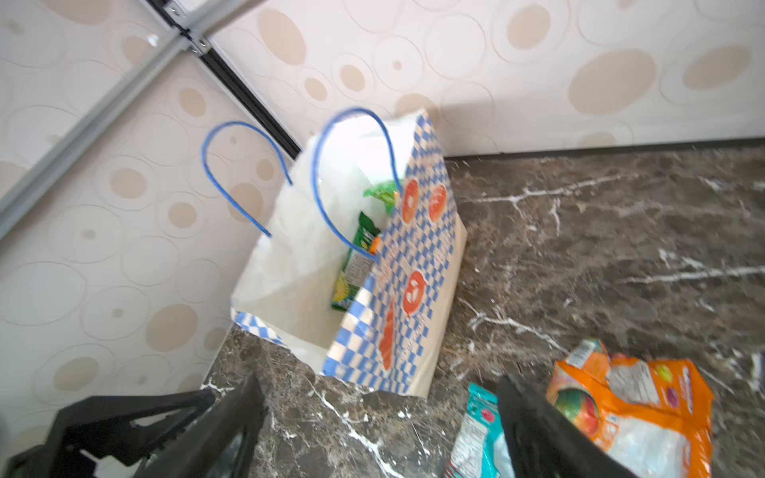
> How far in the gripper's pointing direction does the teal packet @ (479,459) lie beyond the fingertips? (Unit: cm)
Approximately 11.2 cm.
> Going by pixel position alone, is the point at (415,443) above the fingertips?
No.
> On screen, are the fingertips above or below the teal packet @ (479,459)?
Above.
